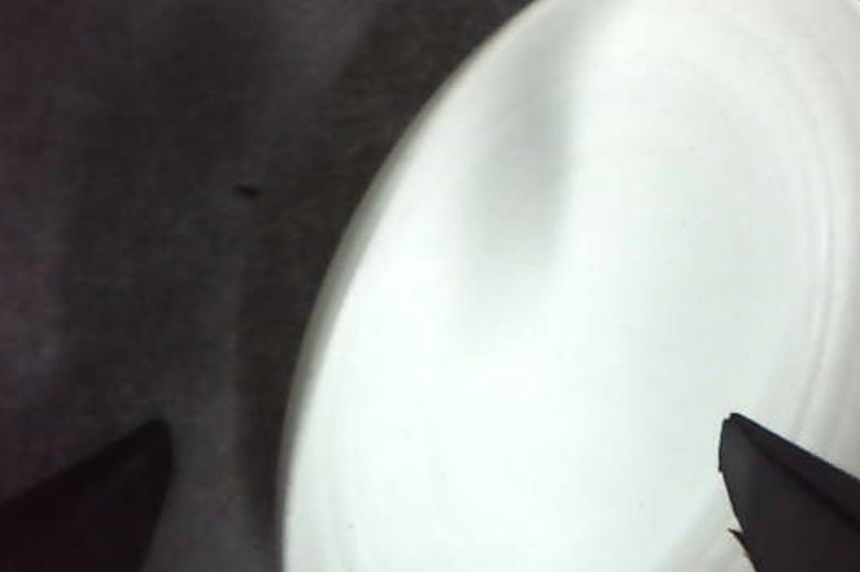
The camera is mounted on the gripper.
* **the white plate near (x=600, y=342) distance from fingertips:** 7.3 cm
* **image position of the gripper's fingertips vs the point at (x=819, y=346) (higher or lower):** lower
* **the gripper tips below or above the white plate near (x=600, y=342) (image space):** below
